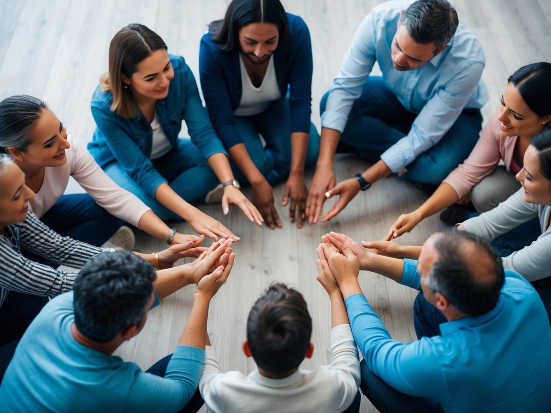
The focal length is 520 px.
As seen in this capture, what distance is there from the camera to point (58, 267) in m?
2.17

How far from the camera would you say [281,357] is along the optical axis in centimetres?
122

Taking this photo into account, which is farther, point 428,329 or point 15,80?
point 15,80

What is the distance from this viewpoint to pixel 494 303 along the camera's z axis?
1.27 meters

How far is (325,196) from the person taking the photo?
7.61 feet

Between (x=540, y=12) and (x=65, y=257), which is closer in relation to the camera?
(x=65, y=257)

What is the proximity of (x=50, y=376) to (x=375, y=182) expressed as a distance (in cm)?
171

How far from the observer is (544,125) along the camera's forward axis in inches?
74.0

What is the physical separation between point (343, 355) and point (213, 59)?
4.32ft

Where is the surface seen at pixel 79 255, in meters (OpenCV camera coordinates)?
(-0.71, 0.18, 1.87)

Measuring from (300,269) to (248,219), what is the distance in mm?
378

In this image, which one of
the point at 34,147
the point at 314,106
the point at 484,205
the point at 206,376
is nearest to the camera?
the point at 206,376

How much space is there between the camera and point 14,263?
1.62 meters

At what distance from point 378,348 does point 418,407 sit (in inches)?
8.8

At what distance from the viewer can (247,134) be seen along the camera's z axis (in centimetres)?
245

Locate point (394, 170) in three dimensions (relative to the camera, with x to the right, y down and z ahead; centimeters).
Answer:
(54, -16, 232)

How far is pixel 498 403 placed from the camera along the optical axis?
50.2 inches

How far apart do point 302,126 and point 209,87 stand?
451 millimetres

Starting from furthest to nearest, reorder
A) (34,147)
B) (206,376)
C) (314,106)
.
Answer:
1. (314,106)
2. (34,147)
3. (206,376)

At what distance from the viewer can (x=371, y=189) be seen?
252 cm

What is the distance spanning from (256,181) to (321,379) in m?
1.12

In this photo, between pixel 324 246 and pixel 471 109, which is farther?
pixel 471 109

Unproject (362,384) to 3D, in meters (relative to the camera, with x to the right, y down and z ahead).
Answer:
(0.27, 0.56, 1.61)
